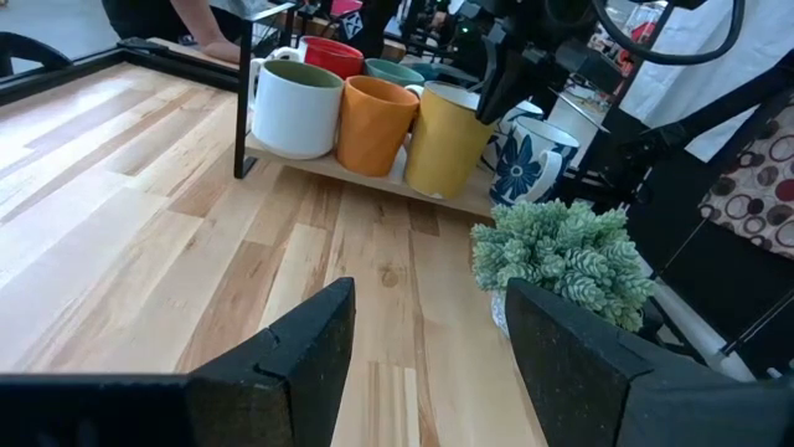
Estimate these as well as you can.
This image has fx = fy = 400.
you need to point at the orange mug @ <379, 104> - up or down in your camera picture?
Up.
Which way is the orange mug @ <379, 104> from the fingertips, left or right, and how far?
Left: 34 mm.
How far is the blue-flowered mug @ <539, 150> laterally from where the fingertips are?
Right: 153 mm.
How far does the hand have to reach forward to get level with the blue-flowered mug @ <539, 150>?
Roughly 378 mm.
What forward distance along the approach axis separates the fingertips from the orange mug @ <379, 104>?
Roughly 361 mm.
side-to-side offset of the yellow mug @ <450, 135> from fingertips
Right: 48 mm.
Would you say the thin wooden tray @ <473, 203> is left or right of the gripper?
Right.
